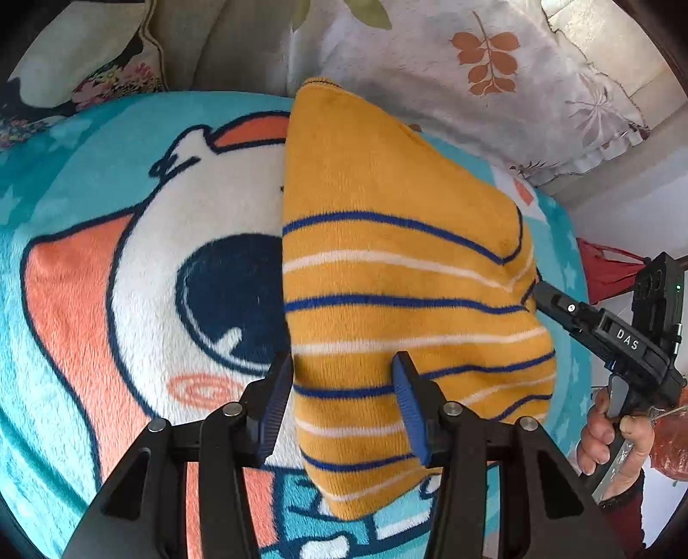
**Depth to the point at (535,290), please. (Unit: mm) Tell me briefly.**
The point at (535,290) sits 176 mm from the camera.

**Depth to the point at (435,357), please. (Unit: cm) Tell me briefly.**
The camera is separated from the point at (435,357) by 12.9 cm.

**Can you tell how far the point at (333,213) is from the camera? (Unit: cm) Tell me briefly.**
The point at (333,213) appears at a camera distance of 12.6 cm.

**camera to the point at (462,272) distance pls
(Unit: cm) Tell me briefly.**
In camera coordinates, the point at (462,272) has a depth of 14.8 cm.

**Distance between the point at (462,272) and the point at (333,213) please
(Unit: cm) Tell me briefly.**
Taking depth into account, the point at (462,272) and the point at (333,213) are 8.4 cm apart.

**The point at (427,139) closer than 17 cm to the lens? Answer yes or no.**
no

